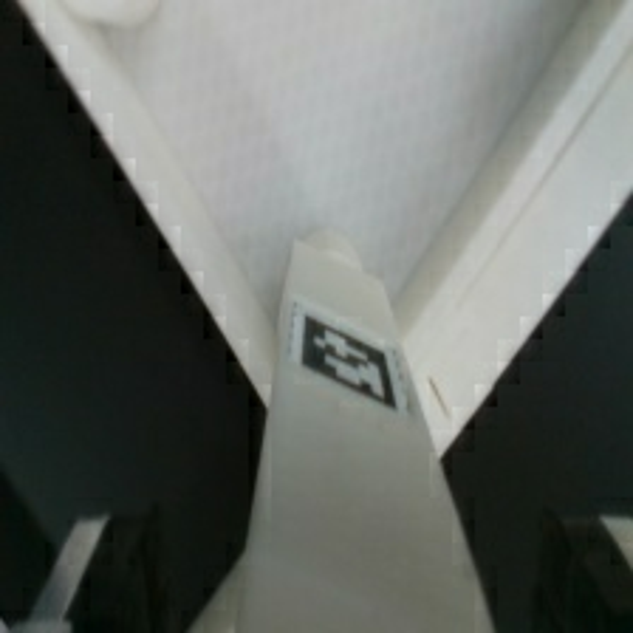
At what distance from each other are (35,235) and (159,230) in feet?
0.16

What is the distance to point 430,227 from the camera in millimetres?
175

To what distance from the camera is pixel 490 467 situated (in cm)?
19.2

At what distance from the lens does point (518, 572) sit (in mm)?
200

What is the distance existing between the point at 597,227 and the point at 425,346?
2.30 inches

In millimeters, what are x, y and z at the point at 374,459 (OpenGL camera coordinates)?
(9, -14, -74)

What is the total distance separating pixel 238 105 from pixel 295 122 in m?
0.02

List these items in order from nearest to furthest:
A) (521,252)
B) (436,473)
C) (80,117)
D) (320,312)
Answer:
(436,473), (320,312), (521,252), (80,117)

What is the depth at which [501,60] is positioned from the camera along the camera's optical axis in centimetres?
16.5

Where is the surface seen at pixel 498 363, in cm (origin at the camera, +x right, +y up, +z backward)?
(6.0, -1.0, -15.2)

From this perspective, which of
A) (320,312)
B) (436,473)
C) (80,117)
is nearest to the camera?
(436,473)

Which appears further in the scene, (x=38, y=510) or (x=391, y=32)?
(x=38, y=510)

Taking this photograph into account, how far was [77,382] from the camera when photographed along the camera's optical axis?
0.607 ft

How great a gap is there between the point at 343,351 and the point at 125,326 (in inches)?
4.61

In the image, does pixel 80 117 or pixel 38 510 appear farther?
pixel 38 510

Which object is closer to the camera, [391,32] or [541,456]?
[391,32]

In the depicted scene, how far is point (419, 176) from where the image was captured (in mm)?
172

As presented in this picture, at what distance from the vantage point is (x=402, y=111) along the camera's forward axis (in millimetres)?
168

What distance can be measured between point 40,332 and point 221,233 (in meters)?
0.08

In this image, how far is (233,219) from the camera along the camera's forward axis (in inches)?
6.86

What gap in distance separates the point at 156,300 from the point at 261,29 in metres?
0.07

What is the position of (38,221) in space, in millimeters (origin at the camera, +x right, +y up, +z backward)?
(-110, 20, -175)

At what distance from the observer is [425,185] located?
0.565 ft
